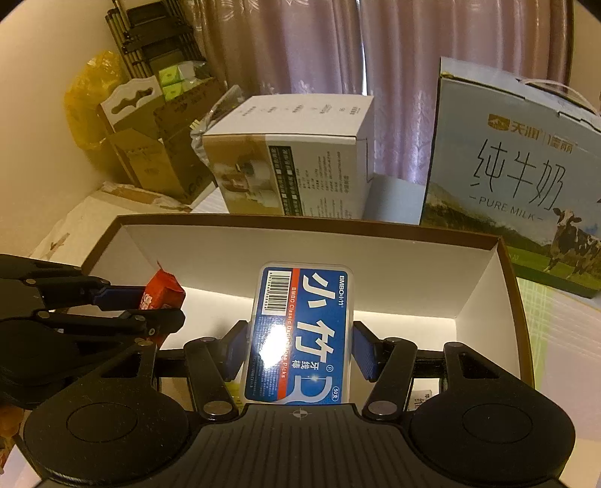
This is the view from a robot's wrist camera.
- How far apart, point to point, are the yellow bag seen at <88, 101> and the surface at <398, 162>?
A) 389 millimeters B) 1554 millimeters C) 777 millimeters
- B)
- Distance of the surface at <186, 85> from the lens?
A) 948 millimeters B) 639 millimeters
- A)
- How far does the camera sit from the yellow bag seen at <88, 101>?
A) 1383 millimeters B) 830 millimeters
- B)
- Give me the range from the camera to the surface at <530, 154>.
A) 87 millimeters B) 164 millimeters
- B)
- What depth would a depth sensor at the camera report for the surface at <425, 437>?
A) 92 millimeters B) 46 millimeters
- B)
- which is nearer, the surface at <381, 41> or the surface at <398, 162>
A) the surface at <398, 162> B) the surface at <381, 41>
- B)
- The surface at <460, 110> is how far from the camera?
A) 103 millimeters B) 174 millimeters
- B)
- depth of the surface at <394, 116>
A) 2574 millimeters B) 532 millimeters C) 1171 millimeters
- C)
